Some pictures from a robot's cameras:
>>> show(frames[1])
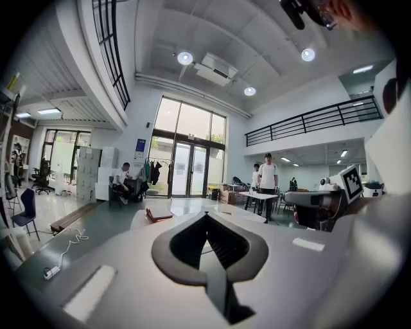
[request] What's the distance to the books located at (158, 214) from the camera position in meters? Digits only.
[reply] 0.67
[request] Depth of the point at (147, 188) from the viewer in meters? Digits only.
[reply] 3.04
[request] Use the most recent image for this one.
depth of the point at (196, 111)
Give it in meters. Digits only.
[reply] 4.57
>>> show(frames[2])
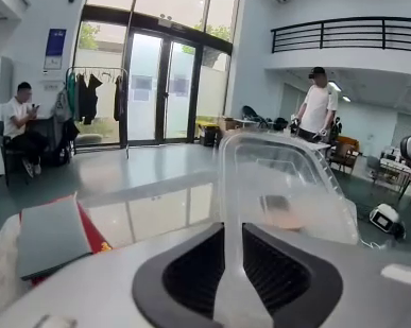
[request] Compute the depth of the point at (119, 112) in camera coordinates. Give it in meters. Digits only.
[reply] 2.50
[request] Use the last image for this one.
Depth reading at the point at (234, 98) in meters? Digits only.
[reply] 4.01
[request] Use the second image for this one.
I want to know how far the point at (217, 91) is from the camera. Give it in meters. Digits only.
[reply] 4.02
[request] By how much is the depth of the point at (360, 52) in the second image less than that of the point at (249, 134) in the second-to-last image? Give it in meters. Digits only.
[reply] 3.32
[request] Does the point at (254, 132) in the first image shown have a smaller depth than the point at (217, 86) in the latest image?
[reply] No.
